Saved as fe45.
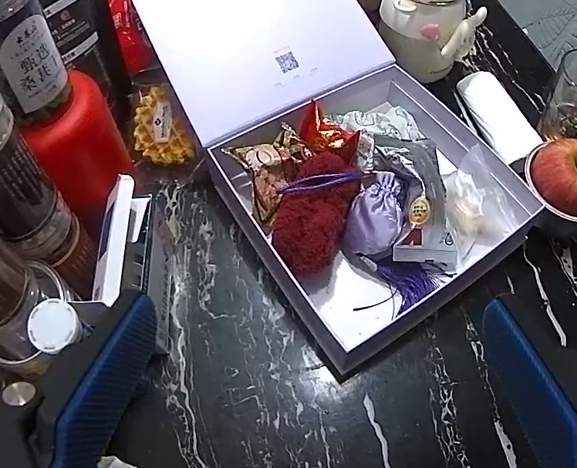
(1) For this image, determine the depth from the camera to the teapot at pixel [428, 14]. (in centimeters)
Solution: 44.0
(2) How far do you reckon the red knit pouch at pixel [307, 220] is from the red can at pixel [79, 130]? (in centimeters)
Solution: 19.3
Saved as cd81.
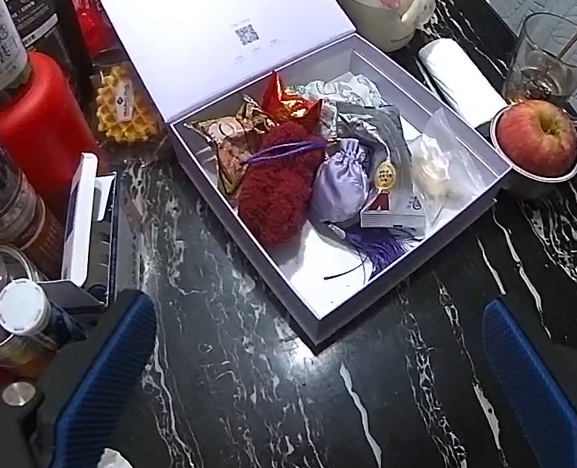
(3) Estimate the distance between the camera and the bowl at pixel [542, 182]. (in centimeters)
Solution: 38.3
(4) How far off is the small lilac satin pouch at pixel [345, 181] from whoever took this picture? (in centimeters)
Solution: 38.8
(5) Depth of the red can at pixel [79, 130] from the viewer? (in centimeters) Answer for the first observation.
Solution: 32.9
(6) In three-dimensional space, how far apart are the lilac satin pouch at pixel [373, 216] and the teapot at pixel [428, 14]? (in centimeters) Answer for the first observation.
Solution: 23.1
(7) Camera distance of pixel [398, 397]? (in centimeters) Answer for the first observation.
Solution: 36.3
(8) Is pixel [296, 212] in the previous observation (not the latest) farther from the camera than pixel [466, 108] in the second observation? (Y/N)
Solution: N
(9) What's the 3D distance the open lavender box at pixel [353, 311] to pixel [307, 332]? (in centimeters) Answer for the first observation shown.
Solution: 4.2
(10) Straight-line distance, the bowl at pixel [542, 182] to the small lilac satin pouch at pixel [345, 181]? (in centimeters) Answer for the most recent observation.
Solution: 18.2
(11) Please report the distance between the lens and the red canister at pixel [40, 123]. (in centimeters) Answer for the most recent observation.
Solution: 31.6
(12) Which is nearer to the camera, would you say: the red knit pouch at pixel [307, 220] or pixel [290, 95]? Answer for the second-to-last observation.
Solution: red knit pouch at pixel [307, 220]
